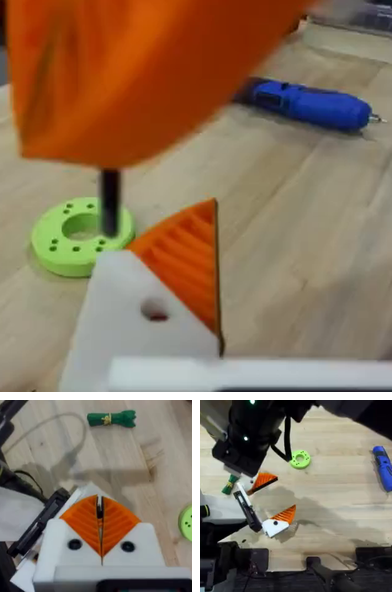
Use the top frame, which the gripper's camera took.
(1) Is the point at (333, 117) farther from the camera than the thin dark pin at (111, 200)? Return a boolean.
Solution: true
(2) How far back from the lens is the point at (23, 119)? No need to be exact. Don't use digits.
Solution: nine centimetres
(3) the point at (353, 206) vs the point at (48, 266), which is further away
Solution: the point at (353, 206)
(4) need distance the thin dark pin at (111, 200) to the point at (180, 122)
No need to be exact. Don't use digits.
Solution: four centimetres
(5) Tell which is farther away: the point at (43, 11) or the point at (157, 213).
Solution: the point at (157, 213)
